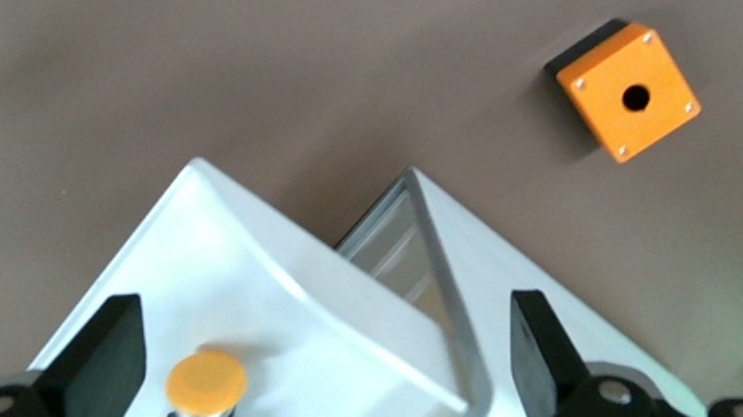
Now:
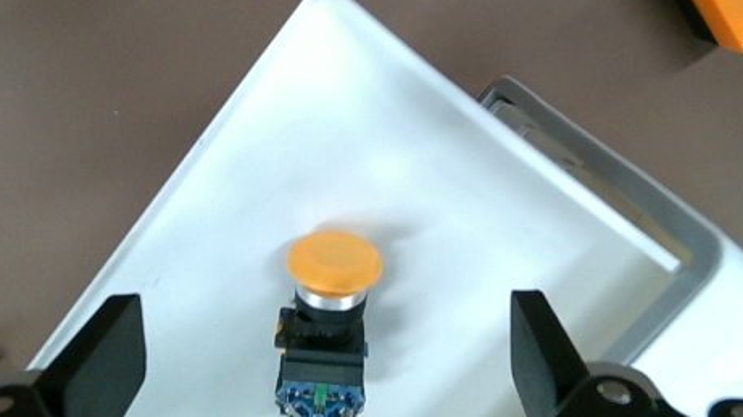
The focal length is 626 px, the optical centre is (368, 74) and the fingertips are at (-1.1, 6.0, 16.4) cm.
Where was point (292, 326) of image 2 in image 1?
out of view
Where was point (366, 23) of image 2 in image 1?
[235, 191]
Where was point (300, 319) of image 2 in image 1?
out of view
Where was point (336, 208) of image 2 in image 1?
[215, 332]
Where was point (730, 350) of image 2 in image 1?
out of view
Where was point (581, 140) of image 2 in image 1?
[440, 260]
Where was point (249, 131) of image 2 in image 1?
[138, 273]
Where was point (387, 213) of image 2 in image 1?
[258, 336]
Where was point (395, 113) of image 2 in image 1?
[260, 262]
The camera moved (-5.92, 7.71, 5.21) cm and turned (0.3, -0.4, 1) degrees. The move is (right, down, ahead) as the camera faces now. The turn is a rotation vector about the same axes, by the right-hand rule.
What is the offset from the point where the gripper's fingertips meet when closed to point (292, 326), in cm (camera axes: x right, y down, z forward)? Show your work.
In image 1: out of view, so can't triangulate
Estimated depth ≈ 25.2 cm
Right of the camera = (x - centre x) · depth / focal length = (292 - 368) · 25.2 / 626 = -3.1 cm
Down from the camera = (y - centre y) · depth / focal length = (326 - 74) · 25.2 / 626 = 10.1 cm
Offset = (right, down, depth) - fingertips = (-3.1, 10.1, 25.2) - (-1.1, 6.0, 16.4) = (-2.0, 4.1, 8.8) cm
Between the fingers? no
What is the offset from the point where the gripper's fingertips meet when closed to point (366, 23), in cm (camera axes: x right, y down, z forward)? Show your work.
In image 1: (235, 191)
Lens distortion: small
Corrected for the turn = (235, 191) rotated by (-0.3, 0.4, -1) degrees = (242, 196)
Disparity in y = 196 - 23 = 173 px
Pixels from centre = 196 - 74 = 122 px
Depth = (focal length · move down - pixels from centre · move ahead) / disparity = (626 · 7.71 - 122 · 5.21) / 173 = (4826.46 - 635.62) / 173 = 4190.84 / 173 = 24.2 cm
Right of the camera = (x - centre x) · depth / focal length = (366 - 368) · 24.2 / 626 = -0.1 cm
Down from the camera = (y - centre y) · depth / focal length = (23 - 74) · 24.2 / 626 = -2.0 cm
Offset = (right, down, depth) - fingertips = (-0.1, -2.0, 24.2) - (-1.1, 6.0, 16.4) = (1.0, -8.0, 7.8) cm
Between the fingers? no
